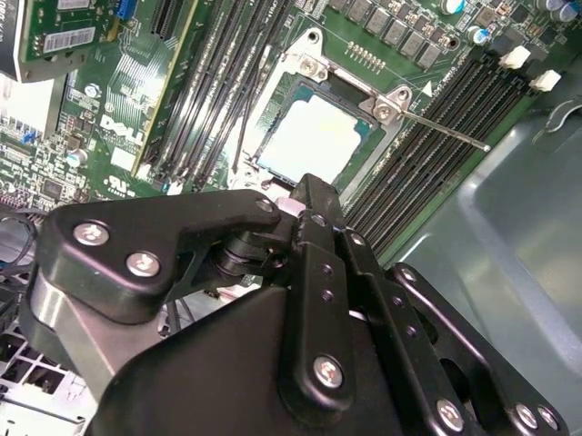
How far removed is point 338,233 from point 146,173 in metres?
0.130

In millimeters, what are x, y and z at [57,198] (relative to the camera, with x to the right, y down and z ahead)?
(-158, -12, 242)

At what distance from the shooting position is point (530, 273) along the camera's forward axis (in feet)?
0.515

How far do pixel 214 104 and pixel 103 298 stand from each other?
0.158 m

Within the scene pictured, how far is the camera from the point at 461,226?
0.682 feet

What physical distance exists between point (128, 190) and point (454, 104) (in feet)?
0.673

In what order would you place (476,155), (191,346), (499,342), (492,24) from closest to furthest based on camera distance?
(191,346)
(499,342)
(492,24)
(476,155)

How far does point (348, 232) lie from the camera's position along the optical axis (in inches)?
5.09

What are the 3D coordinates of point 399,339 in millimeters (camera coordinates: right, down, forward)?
(25, 28, 80)

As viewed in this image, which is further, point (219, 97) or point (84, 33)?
point (219, 97)

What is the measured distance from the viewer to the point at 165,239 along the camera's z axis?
7.8cm

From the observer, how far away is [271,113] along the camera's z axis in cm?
20.3

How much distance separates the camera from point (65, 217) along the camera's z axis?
2.68 inches

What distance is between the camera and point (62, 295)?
6.6 centimetres

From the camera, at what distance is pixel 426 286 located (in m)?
0.117

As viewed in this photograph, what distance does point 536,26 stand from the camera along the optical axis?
176mm

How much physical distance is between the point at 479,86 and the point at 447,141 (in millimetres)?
32

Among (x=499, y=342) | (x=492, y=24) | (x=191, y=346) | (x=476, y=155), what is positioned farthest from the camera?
(x=476, y=155)

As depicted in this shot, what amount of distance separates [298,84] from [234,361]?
16.0 centimetres

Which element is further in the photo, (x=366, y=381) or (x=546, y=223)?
(x=546, y=223)

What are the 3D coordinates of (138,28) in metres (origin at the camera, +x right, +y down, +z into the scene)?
(-0.078, -0.097, 0.185)

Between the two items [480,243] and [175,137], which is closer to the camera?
[480,243]

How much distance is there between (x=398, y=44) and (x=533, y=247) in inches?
4.63
